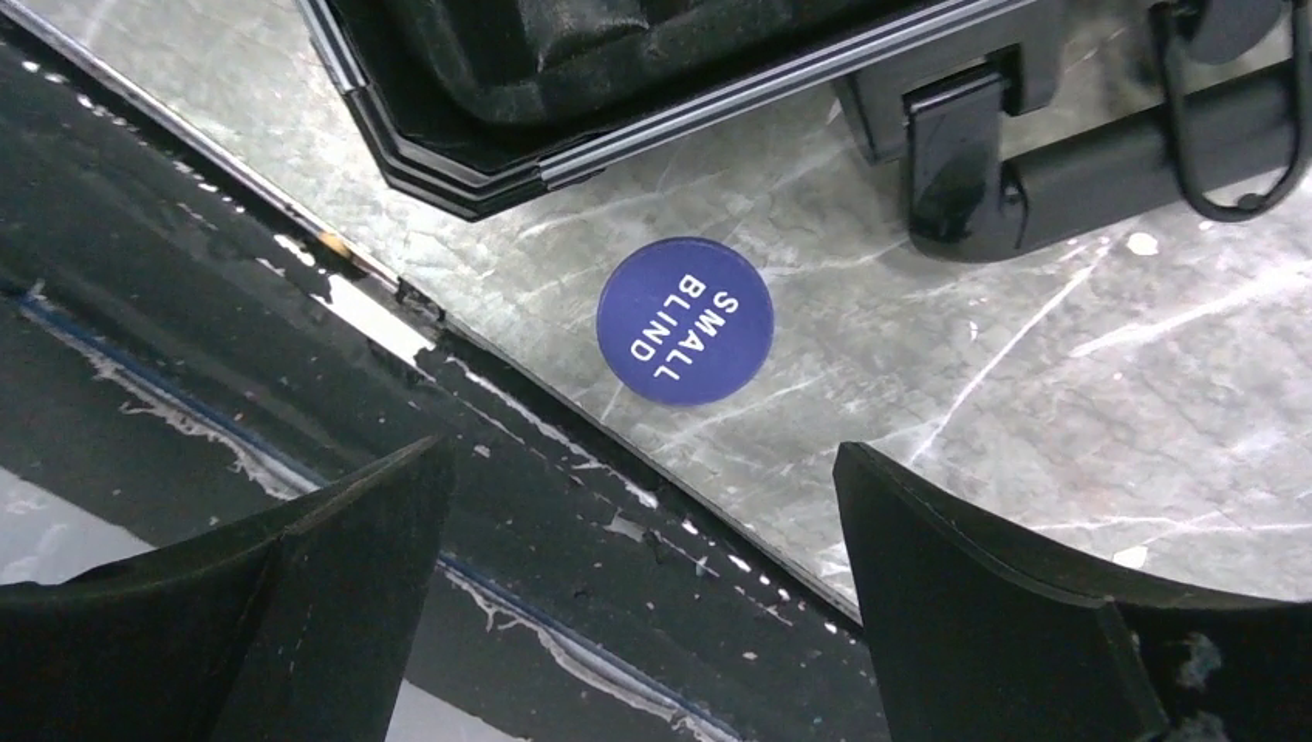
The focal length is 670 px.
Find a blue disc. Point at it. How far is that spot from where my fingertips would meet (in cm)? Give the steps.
Where the fingertips would meet: pixel (642, 452), depth ~ 14.9 cm
Blue disc: pixel (686, 313), depth ~ 18.0 cm
Forward = object depth - fingertip depth = 18.0 - 14.9 = 3.1 cm
Right of the fingertips ~ 1.1 cm
Down from the fingertips ~ -3.3 cm
Distance = sqrt(forward**2 + right**2 + down**2) = sqrt(3.1**2 + 1.1**2 + (-3.3)**2) = 4.7 cm
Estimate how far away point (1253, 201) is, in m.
0.142
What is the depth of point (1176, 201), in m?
0.168
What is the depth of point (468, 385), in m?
0.192
